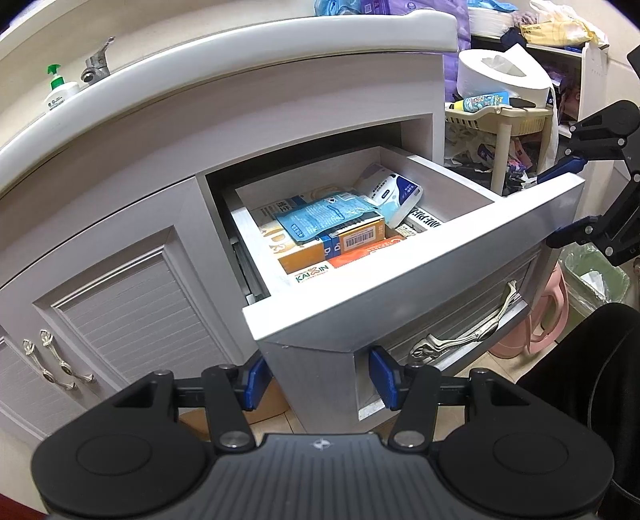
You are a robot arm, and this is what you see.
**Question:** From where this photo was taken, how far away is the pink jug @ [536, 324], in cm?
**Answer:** 59.5 cm, roughly.

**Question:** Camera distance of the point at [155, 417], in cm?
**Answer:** The camera is 6.1 cm from the point at [155, 417].

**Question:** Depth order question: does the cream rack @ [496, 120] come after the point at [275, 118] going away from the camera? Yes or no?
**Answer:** yes

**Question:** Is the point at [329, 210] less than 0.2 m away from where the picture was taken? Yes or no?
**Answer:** no

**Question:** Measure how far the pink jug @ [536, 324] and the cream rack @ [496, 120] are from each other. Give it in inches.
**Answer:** roughly 19.1 in

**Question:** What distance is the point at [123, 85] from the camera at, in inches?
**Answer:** Around 6.3 in.

